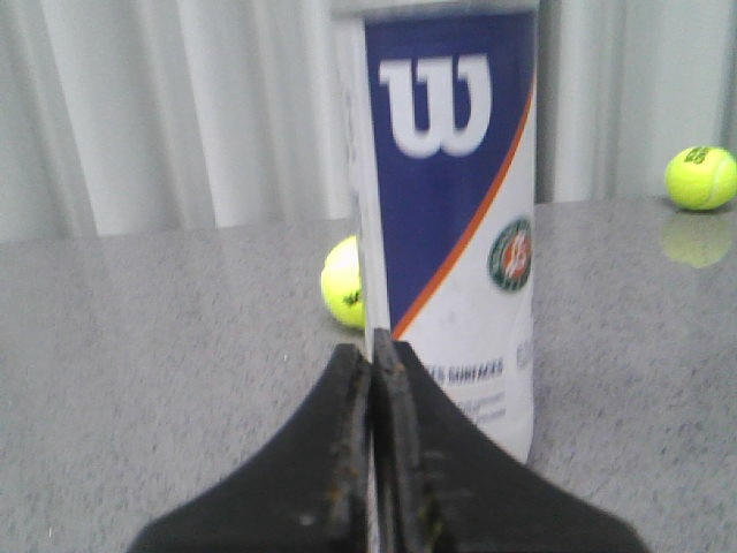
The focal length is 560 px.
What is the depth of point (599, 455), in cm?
27.0
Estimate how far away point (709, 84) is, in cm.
61.8
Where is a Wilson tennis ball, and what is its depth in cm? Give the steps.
Location: (703, 173)
Endpoints: (700, 146), (700, 210)
Size in the image = 210 - 146 = 64 px
Actual size ~ 6.3 cm
Depth = focal length * actual size / size in the image = 560 * 6.3 / 64 = 55.1 cm
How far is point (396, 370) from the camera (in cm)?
10.4
